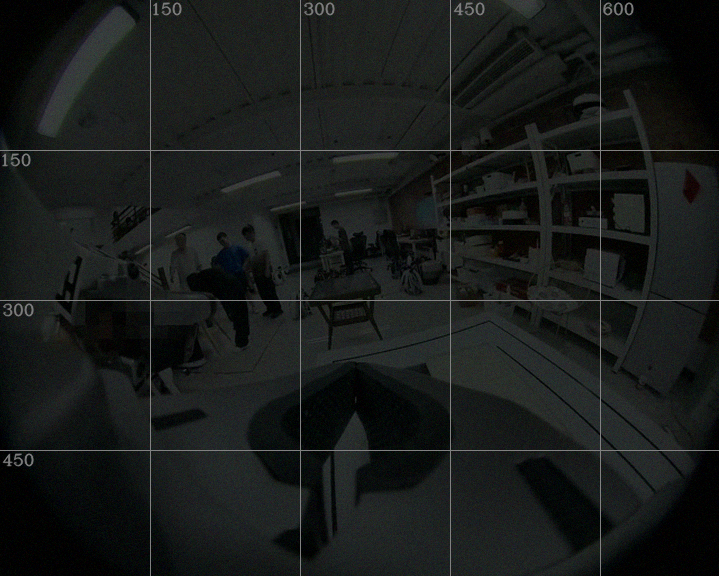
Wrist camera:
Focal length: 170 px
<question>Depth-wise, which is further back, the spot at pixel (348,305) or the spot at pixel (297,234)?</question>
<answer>spot at pixel (297,234)</answer>
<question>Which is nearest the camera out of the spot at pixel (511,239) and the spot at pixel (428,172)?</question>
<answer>spot at pixel (511,239)</answer>
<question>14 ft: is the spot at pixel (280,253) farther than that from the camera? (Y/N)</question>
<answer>Y</answer>
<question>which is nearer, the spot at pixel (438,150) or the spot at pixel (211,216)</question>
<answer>spot at pixel (438,150)</answer>
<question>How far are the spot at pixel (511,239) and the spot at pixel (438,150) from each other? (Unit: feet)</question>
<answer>8.9</answer>
